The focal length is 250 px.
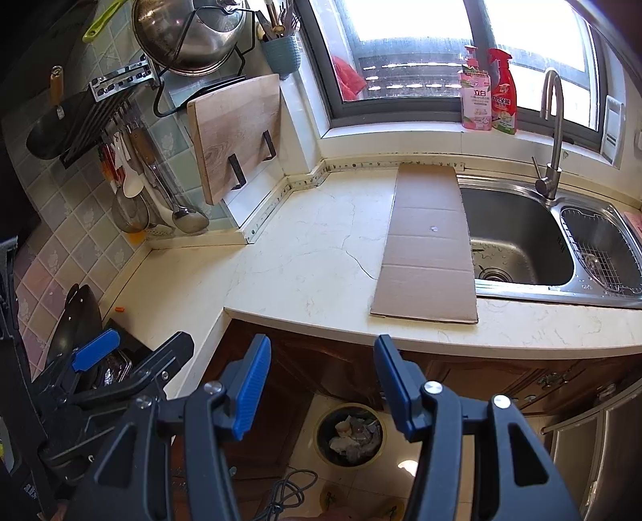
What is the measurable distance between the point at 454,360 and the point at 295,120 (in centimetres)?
68.5

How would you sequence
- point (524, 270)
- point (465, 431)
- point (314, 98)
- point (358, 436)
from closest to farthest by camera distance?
point (465, 431) → point (524, 270) → point (314, 98) → point (358, 436)

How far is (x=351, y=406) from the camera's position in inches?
29.32

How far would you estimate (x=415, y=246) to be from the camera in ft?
1.378

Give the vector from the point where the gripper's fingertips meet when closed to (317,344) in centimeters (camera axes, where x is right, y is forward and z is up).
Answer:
(-0.6, 32.7, -9.7)

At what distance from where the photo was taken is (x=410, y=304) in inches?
13.69

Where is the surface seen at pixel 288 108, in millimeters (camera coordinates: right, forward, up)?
(-85, 538, 439)

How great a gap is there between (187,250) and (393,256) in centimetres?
58.9

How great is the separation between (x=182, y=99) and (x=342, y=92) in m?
0.563

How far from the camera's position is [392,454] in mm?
746

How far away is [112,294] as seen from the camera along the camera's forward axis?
0.628 m

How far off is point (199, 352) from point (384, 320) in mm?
334

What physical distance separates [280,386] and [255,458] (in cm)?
26.5

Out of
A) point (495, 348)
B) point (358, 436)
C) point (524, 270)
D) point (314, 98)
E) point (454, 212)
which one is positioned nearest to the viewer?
point (495, 348)

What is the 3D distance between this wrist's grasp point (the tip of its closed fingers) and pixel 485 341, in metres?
0.277

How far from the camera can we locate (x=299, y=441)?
2.862 ft

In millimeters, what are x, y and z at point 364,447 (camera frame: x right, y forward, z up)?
(157, 715, -617)

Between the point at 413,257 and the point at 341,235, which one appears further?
the point at 341,235

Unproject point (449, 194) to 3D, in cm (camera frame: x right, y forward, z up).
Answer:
(30.3, 50.2, 19.1)

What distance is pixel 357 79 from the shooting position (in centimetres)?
62.5

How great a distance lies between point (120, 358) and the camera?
421 millimetres

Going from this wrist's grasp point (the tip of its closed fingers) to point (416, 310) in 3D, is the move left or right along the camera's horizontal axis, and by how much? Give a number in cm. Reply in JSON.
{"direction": "right", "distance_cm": 13.9}

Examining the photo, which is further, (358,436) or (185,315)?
(358,436)

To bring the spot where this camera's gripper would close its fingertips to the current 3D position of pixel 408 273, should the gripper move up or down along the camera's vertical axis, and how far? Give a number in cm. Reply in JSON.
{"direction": "up", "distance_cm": 3.9}

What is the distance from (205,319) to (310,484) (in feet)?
2.744

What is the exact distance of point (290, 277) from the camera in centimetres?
46.4

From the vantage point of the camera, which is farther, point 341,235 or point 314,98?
point 314,98
